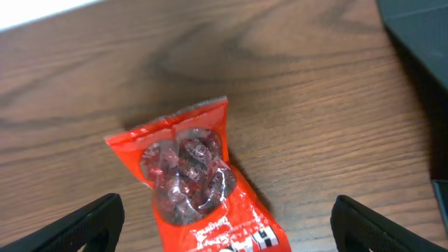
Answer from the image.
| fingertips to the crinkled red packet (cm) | 10.0 |
